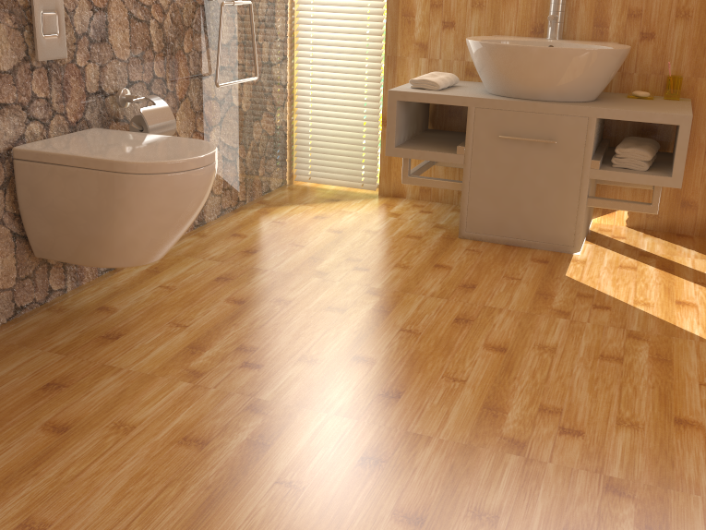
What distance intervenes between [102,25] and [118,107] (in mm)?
268

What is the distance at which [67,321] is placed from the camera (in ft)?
7.94

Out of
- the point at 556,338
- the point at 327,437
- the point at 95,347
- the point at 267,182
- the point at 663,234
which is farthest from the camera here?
the point at 267,182

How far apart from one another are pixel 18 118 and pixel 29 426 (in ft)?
2.91

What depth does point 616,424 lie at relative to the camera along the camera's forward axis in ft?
6.41

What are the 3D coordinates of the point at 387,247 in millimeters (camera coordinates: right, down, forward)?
(132, -67, 3161)

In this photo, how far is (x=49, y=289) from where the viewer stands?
8.21 feet

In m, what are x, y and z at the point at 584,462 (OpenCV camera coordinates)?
(0.51, 0.43, 1.80)

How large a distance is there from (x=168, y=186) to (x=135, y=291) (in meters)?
0.60

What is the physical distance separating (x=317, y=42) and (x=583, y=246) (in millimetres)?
1552

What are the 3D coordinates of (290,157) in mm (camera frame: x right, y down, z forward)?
(-306, -525, 3985)

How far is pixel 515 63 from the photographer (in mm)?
3010

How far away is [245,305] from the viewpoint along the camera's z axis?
8.46 ft

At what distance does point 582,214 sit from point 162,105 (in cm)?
159

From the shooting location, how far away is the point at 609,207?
308 centimetres

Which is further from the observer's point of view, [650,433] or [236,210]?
[236,210]

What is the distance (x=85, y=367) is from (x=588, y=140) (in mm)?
1928

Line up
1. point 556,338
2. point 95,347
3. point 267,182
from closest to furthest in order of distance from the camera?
1. point 95,347
2. point 556,338
3. point 267,182

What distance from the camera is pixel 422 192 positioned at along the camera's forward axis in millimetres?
3832

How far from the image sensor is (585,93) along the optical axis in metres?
3.05

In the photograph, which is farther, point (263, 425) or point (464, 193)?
point (464, 193)

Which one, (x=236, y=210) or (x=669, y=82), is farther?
(x=236, y=210)

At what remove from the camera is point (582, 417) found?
1.98 meters
